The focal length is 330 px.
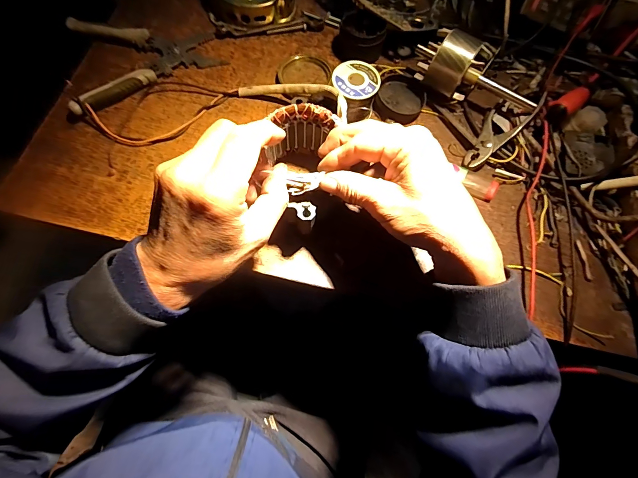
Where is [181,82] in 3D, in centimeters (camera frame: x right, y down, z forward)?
(-17.0, -19.3, 40.4)

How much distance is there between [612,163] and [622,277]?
4.99 inches

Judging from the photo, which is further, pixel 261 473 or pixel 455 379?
pixel 261 473

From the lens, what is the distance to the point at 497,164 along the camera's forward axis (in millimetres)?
375

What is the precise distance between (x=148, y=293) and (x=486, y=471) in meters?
0.266

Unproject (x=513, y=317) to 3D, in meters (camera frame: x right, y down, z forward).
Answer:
(0.134, 0.054, 0.227)

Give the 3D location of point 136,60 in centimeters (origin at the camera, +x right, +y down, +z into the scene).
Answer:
(-23.0, -22.5, 41.3)

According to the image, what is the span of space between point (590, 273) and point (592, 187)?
9.7 centimetres

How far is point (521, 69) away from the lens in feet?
1.412

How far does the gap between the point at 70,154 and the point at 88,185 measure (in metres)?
0.045

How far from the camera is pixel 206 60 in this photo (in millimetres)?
418

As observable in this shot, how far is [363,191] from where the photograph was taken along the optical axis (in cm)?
25.5

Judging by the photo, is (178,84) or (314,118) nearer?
(314,118)

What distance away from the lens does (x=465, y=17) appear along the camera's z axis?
45.9 cm

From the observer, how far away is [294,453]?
493 millimetres

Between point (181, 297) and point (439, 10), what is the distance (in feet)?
1.485

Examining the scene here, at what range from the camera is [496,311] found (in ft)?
0.740

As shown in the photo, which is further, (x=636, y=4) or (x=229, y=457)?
(x=636, y=4)

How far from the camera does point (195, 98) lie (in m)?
0.399

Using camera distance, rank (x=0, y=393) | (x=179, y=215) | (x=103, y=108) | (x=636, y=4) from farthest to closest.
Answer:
(x=636, y=4), (x=103, y=108), (x=0, y=393), (x=179, y=215)

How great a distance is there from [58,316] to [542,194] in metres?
0.465

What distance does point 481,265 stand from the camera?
0.224 meters

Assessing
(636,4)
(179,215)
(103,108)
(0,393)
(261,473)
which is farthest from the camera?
(636,4)
